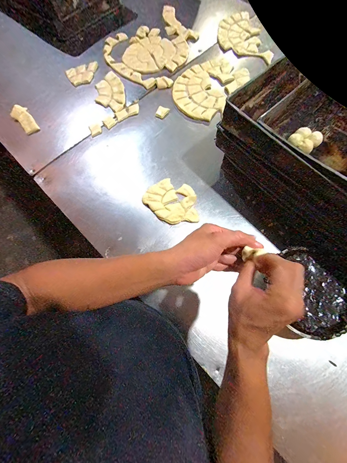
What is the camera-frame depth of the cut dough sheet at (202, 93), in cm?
76.3
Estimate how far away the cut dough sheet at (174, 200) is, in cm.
61.8
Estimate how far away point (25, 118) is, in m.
0.716
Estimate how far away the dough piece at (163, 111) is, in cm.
73.3
